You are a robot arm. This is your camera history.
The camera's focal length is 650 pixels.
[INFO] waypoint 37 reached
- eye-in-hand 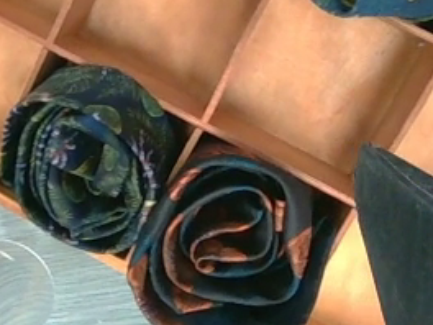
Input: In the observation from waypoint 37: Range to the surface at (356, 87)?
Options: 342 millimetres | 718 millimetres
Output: 342 millimetres
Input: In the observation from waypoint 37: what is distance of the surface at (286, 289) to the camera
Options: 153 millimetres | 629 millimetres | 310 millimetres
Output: 310 millimetres
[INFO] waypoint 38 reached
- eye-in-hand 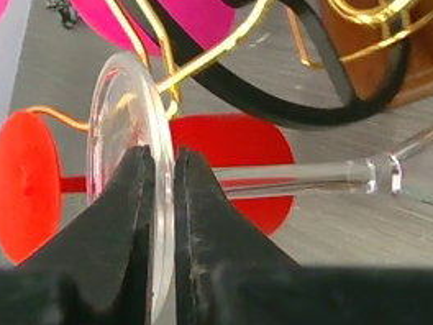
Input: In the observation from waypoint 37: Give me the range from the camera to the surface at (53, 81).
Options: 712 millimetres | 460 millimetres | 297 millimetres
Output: 297 millimetres
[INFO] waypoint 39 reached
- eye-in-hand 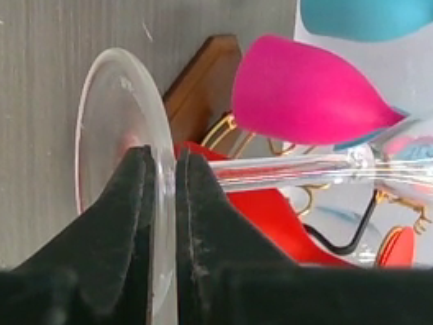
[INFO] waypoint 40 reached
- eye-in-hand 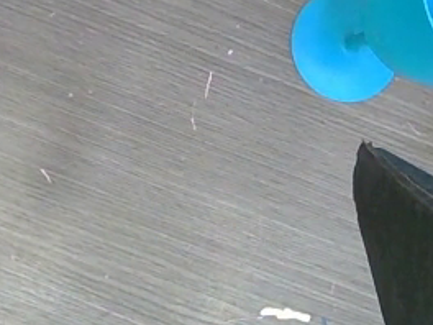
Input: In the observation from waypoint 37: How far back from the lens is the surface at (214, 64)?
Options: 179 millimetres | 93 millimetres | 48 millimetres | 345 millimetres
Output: 345 millimetres
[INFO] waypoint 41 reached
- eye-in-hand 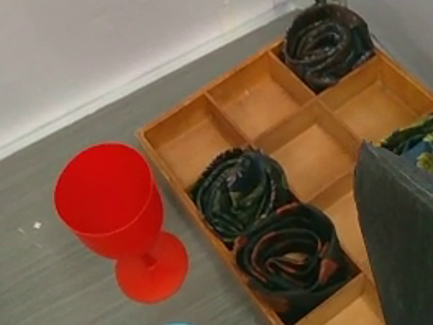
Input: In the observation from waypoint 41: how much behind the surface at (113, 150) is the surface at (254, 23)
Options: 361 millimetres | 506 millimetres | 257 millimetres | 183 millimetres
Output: 257 millimetres
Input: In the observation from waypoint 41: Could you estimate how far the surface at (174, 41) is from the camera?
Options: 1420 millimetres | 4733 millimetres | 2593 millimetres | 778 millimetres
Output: 778 millimetres
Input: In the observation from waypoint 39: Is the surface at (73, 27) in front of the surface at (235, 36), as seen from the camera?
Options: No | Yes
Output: Yes
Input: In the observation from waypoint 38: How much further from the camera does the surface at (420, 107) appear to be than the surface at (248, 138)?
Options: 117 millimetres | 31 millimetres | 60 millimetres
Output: 60 millimetres
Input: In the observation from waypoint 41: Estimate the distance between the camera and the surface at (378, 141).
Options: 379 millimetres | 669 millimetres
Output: 669 millimetres
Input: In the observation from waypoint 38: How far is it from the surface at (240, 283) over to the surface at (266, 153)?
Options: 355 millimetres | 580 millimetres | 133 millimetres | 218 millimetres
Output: 355 millimetres
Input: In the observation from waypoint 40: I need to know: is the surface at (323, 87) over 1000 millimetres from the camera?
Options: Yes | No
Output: No
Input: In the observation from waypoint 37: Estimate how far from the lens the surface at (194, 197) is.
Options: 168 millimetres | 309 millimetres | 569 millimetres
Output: 309 millimetres
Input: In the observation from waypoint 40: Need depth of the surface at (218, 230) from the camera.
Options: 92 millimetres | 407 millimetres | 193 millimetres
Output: 407 millimetres
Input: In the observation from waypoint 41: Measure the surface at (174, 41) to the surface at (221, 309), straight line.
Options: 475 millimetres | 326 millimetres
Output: 326 millimetres
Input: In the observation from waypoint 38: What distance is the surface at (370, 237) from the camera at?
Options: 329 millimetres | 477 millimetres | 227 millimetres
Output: 477 millimetres
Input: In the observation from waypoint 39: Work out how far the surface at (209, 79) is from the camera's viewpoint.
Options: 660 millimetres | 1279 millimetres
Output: 660 millimetres
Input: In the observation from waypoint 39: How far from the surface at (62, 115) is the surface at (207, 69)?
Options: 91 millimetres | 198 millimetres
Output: 198 millimetres
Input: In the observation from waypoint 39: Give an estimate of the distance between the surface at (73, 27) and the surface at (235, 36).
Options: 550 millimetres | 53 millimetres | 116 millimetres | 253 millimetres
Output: 253 millimetres
